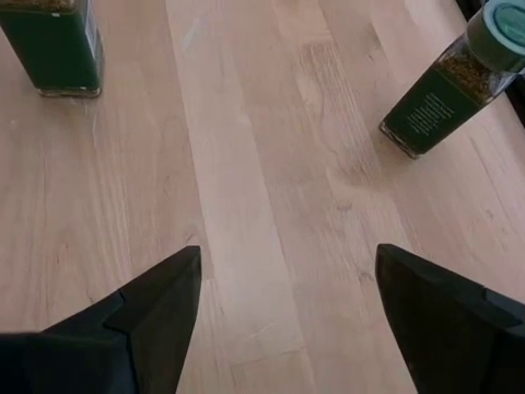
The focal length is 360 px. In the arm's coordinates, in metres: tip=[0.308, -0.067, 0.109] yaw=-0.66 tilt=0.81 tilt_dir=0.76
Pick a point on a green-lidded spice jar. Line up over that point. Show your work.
Green-lidded spice jar: at (505, 42)
Spot straight below the gripper: (240, 310)
Offset right in the image ≈ 0.126 m
Offset up in the image ≈ 0.125 m
Image right, in the arm's axes = (cos(yaw), sin(yaw)) = (cos(-0.66), sin(-0.66)) = (0.790, -0.613)
Image up, in the arm's axes = (-sin(yaw), cos(yaw)) = (0.613, 0.790)
Move = offset right × image right + offset up × image up = 0.126 × (0.790, -0.613) + 0.125 × (0.613, 0.790) = (0.176, 0.022) m
New position = tip + move = (0.308, -0.067) + (0.176, 0.022) = (0.484, -0.045) m
Length of the move = √(0.176² + 0.022²) = 0.177 m
Lined up before moving (within 0.02 m)? 0.177 ≥ 0.02, so no
